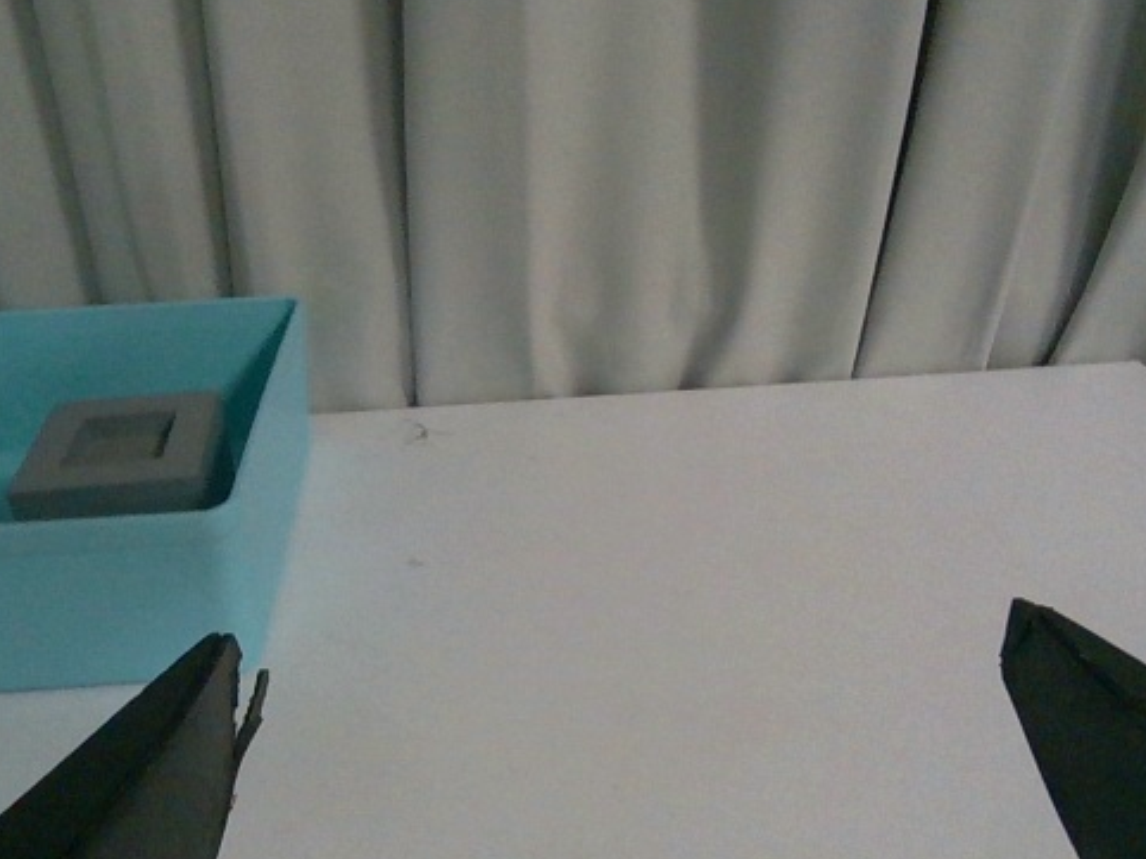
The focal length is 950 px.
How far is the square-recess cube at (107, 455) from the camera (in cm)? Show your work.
True size ≈ 9.4 cm
Edge pixels: (25, 461), (220, 449)
Size in pixels = √((220 − 25)² + (461 − 449)²) = 195 px
Depth = focal length × true size ÷ size in pixels = 950 × 9.4 ÷ 195 = 45.8 cm
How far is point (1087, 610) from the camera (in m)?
0.486
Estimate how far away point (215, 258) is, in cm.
61.0
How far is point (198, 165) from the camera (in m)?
0.574
